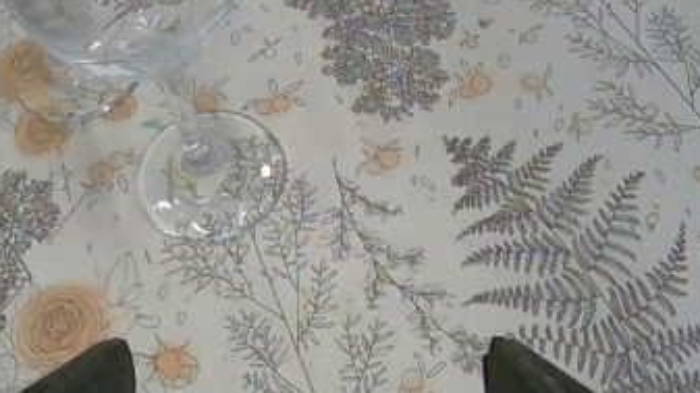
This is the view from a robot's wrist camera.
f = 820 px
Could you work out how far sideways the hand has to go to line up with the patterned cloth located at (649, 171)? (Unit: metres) right 0.149
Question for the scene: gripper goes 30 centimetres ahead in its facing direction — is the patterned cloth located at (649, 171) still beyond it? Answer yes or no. No
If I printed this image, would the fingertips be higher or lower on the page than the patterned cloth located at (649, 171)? Lower
